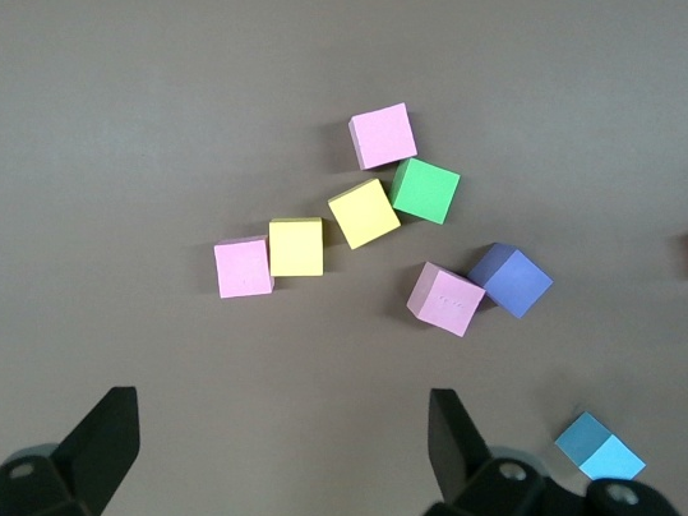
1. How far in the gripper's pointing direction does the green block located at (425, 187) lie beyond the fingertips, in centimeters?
40.4cm
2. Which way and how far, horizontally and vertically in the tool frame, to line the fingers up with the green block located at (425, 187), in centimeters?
13.5cm to the right, 7.6cm up
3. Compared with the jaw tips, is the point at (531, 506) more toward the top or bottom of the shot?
bottom
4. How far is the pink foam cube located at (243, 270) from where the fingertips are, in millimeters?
410mm
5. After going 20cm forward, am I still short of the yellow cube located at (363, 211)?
yep
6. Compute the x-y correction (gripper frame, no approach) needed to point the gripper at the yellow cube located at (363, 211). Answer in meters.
0.065m to the right, 0.048m up
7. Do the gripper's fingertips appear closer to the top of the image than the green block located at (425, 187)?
nope
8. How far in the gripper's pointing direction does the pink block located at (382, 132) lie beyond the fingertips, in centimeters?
40.1cm
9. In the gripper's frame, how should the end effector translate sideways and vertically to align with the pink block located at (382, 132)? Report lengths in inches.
3.4in to the right, 5.4in up
